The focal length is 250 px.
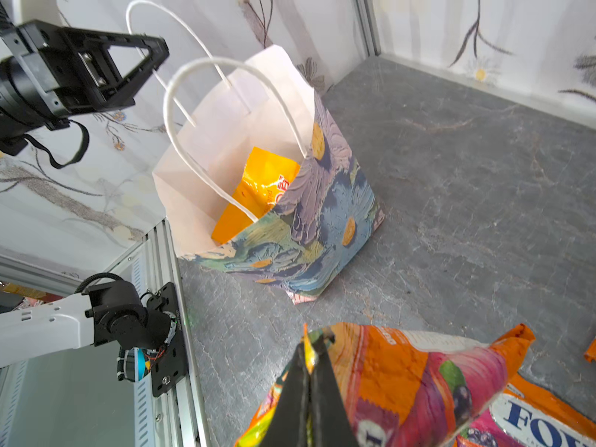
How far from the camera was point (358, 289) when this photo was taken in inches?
15.25

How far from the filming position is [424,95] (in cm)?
51.1

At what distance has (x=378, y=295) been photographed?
1.216ft

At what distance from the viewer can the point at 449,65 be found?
52.8cm

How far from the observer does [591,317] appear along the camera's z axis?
257mm

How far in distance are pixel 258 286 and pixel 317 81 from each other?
1.778 ft

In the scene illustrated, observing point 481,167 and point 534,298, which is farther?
point 481,167

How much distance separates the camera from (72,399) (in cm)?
55.4

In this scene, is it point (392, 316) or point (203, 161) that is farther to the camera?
point (392, 316)

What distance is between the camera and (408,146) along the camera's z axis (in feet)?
1.542

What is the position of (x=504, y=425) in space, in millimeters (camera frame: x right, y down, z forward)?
(196, 179, 235)

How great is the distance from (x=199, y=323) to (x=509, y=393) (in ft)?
1.558

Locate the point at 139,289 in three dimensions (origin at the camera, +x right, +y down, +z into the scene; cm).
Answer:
(-37.6, 14.6, 62.6)

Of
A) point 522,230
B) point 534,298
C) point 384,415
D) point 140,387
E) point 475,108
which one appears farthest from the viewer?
point 140,387

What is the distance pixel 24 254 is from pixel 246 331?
592 millimetres

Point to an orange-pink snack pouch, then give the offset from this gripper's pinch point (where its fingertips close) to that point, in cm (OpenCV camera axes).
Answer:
(411,379), offset (4.4, 1.3, 0.9)

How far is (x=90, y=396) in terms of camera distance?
53.5 cm

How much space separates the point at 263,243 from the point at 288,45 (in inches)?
22.74
